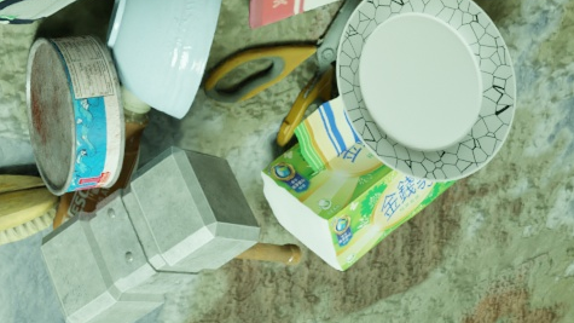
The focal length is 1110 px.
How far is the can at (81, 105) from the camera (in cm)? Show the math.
Opposite edges: (66, 37), (84, 190)
True size ≈ 12.8 cm
Size in pixels = √((84 − 66)² + (190 − 37)²) = 154 px
Depth = focal length × true size ÷ size in pixels = 1110 × 12.8 ÷ 154 = 92.3 cm
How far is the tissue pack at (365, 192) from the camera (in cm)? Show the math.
Opposite edges: (296, 127), (413, 216)
True size ≈ 14.1 cm
Size in pixels = √((413 − 296)² + (216 − 127)²) = 147 px
Depth = focal length × true size ÷ size in pixels = 1110 × 14.1 ÷ 147 = 106.5 cm
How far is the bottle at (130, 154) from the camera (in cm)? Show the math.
Opposite edges: (131, 93), (55, 227)
True size ≈ 14.0 cm
Size in pixels = √((131 − 55)² + (227 − 93)²) = 154 px
Depth = focal length × true size ÷ size in pixels = 1110 × 14.0 ÷ 154 = 100.9 cm
